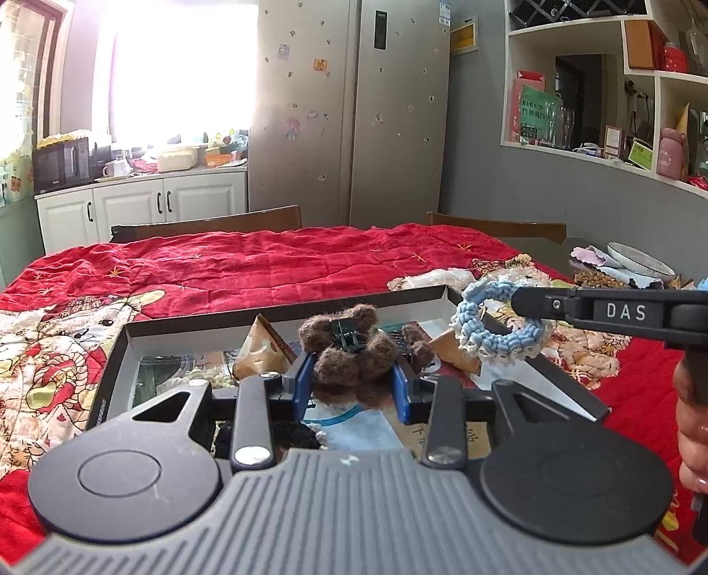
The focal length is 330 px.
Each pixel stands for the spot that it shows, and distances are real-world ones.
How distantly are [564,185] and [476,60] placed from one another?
0.781 meters

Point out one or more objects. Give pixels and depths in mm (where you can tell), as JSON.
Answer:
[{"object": "fridge", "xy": [354, 111], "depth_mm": 1292}, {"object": "open dark box", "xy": [284, 311], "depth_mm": 283}, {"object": "brown fuzzy hair clip", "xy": [354, 358], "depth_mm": 138}, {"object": "plate", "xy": [637, 259]}]

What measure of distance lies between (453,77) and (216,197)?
138.2 centimetres

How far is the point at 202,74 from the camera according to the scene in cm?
165.2

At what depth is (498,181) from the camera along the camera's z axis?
1.250 m

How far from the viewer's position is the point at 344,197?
143.5 cm

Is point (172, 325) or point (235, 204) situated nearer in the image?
point (172, 325)

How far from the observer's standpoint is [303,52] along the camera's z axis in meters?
1.120

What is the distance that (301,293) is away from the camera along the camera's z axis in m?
0.382

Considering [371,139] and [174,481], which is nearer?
[174,481]

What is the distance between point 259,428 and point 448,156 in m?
1.703

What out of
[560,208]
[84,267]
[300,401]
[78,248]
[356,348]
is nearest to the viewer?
[300,401]

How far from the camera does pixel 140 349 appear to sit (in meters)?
0.236

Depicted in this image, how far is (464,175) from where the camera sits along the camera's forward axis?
4.785 ft

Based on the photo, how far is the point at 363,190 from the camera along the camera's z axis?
4.743ft

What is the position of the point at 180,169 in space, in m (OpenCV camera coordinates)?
(-0.925, -0.610, 1.551)

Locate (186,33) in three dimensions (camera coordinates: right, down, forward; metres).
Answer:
(-1.067, -1.610, 1.483)

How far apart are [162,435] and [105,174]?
204.7 centimetres
